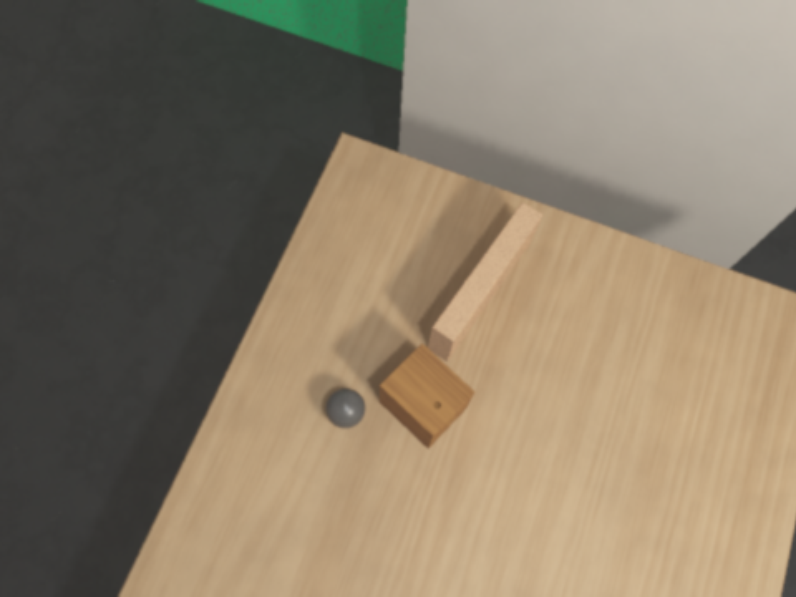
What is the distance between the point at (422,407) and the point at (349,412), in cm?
7.6 cm
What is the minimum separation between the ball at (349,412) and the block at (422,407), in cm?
1.5 cm
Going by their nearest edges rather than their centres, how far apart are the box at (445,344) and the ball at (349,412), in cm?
8.7 cm
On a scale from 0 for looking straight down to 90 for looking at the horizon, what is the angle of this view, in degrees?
21 deg
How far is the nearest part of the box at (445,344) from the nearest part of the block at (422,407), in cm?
1.8 cm
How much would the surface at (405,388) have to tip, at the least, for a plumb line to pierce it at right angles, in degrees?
0 deg
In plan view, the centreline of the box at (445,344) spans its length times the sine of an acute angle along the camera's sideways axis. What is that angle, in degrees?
30 deg
